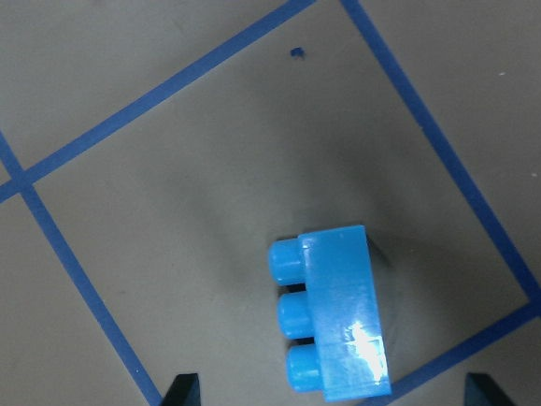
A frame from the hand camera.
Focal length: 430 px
Side to side, the width of the light blue block is about 2.3 inches.
The span of the light blue block along its longest direction is 3.5 inches.
